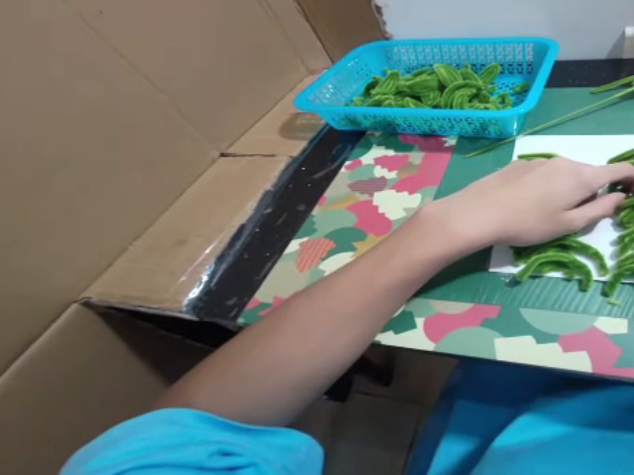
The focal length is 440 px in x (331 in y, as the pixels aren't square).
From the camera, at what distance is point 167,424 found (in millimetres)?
321

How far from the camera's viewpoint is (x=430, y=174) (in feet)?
1.392

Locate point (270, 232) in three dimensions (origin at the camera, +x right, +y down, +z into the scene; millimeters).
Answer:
(-40, -9, 459)

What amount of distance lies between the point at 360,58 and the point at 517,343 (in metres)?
0.502

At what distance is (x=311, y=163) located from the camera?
1.673 ft

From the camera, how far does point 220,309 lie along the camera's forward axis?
417 millimetres

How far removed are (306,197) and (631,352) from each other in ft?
1.097

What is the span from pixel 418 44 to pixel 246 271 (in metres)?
0.429

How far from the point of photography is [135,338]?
0.535 m

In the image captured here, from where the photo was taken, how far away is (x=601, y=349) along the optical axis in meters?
0.265

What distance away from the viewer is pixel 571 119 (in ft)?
1.317

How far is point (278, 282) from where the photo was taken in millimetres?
411

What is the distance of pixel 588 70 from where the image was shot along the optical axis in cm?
45.9

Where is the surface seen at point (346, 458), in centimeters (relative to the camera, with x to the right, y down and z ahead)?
(8.0, 57.5, 106.2)

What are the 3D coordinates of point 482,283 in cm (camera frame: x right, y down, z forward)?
(12.1, 4.8, 32.8)

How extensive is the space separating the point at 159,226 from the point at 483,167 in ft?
1.088
